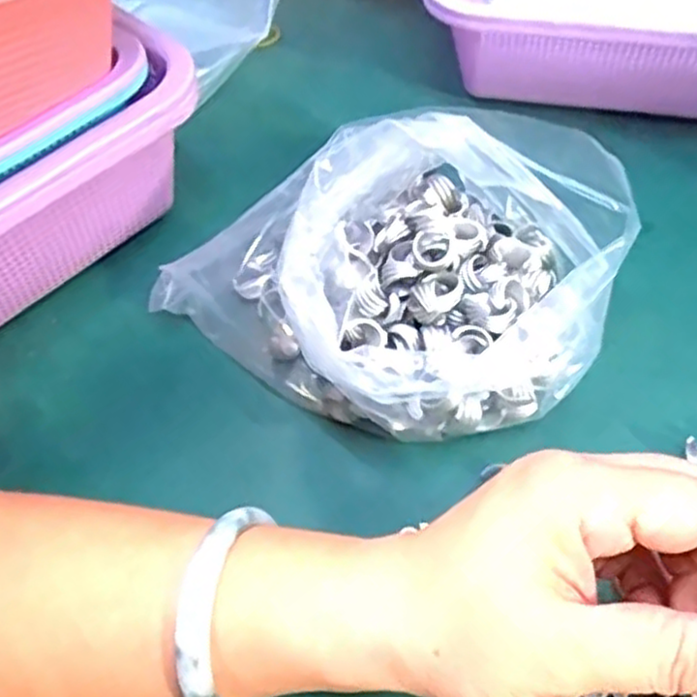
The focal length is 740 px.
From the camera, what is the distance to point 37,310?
0.399 meters

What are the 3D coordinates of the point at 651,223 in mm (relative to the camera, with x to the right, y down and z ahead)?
(170, -70, 414)

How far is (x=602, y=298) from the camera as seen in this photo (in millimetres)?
342

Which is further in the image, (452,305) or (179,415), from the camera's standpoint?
(179,415)

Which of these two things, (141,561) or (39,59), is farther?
(39,59)

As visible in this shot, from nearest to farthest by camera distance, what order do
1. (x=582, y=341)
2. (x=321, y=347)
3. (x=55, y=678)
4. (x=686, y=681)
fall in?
(x=686, y=681), (x=55, y=678), (x=321, y=347), (x=582, y=341)

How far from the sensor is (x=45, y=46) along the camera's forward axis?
31.7 cm

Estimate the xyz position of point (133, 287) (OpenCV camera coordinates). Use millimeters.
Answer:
(-119, -34, 410)

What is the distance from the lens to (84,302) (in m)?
0.405

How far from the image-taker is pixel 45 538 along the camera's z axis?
9.63 inches

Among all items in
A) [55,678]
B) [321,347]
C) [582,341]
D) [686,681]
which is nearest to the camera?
[686,681]

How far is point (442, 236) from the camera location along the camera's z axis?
0.332 metres

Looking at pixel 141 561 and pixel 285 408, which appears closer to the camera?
pixel 141 561

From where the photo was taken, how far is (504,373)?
0.330 meters

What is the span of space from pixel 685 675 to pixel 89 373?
0.295m

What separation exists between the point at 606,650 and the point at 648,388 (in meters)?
0.186

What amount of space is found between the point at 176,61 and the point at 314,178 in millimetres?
114

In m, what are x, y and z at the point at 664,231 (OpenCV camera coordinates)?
(0.175, -0.065, 0.409)

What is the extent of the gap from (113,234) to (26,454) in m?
0.131

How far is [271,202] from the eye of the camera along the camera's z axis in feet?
1.221

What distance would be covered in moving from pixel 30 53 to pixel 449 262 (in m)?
0.200

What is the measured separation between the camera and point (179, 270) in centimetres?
36.9

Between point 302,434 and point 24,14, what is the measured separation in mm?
211
